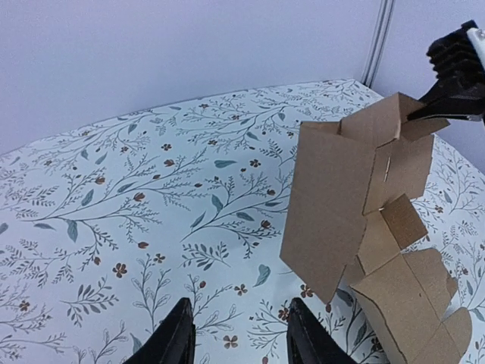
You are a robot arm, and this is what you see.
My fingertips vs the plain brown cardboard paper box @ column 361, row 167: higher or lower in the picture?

Lower.

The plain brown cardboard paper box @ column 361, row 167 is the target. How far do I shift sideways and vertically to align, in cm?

Right by 6.8 centimeters; up by 3.5 centimeters.

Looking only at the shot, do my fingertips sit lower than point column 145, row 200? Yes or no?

Yes.

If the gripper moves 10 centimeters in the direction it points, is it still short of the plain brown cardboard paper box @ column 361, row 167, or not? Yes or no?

No.

